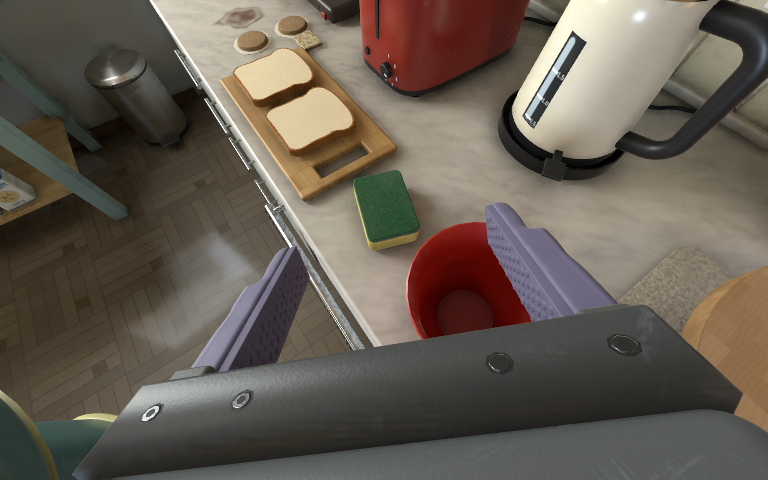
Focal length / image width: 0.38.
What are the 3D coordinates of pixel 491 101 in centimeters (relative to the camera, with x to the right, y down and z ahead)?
(17.7, -22.8, 51.4)

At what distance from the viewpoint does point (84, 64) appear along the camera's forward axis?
1.430 m

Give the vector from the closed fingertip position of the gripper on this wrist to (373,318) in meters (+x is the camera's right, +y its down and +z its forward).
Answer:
(-0.016, 0.088, 0.204)

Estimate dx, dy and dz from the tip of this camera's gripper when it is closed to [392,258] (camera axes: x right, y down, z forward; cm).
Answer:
(0.7, 2.1, 23.7)

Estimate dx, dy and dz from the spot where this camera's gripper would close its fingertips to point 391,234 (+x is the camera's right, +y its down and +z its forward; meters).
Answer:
(0.005, -0.008, 0.216)

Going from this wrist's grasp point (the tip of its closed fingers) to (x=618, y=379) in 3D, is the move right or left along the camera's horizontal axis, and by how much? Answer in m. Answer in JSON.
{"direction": "right", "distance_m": 0.033}

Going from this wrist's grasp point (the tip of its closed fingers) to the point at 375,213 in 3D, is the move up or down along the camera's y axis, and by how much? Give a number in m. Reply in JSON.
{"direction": "up", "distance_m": 0.034}

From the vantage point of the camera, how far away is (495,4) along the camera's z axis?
0.451 metres

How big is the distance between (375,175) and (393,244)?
0.095m

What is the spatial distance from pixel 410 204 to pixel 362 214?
0.061 m

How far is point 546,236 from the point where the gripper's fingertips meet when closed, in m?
0.069

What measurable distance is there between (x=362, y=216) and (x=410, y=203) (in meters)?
0.062

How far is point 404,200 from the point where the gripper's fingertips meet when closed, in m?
0.244

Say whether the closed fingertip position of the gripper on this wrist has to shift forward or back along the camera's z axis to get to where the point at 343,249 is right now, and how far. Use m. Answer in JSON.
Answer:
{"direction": "forward", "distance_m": 0.243}

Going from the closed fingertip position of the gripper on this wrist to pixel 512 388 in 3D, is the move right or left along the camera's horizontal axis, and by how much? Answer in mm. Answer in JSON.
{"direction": "right", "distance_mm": 17}

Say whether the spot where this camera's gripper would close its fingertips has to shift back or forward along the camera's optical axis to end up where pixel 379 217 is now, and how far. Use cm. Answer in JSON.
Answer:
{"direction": "forward", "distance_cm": 22.7}

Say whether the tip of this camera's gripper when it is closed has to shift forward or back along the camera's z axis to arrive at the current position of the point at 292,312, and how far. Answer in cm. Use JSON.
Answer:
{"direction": "back", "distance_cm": 1.8}

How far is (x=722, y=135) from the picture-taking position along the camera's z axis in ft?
1.559

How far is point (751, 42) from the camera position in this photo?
0.266 m

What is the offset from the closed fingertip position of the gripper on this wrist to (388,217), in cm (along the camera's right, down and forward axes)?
(0.2, -2.9, 22.7)
